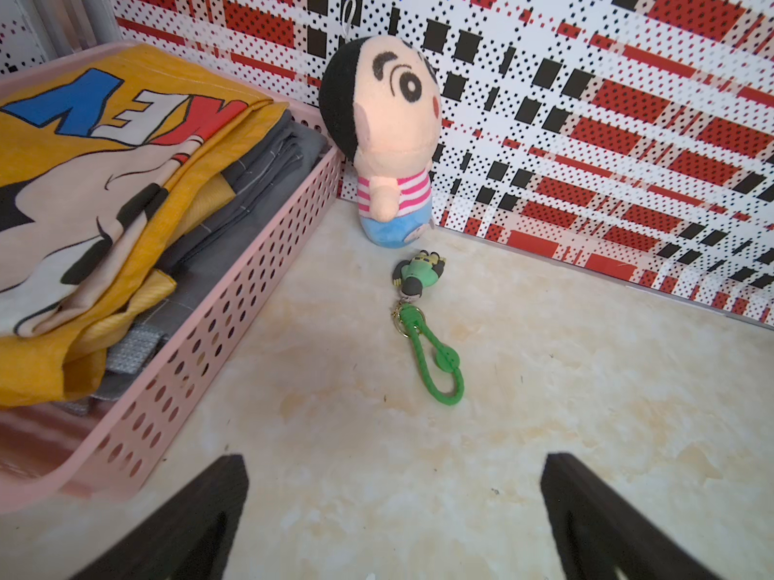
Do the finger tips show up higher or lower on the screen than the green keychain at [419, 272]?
Lower

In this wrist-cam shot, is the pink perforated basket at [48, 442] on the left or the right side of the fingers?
left

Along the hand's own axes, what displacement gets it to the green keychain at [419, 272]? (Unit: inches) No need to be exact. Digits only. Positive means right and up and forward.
[+1, -2, +9]

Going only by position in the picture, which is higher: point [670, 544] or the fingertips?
The fingertips

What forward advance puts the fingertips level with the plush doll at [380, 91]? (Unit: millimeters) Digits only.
217

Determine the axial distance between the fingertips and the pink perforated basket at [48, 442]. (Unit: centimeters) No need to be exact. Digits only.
7

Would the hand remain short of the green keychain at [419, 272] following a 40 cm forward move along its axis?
No

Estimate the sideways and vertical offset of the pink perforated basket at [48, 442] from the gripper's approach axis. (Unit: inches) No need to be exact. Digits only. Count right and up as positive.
[-8, -3]

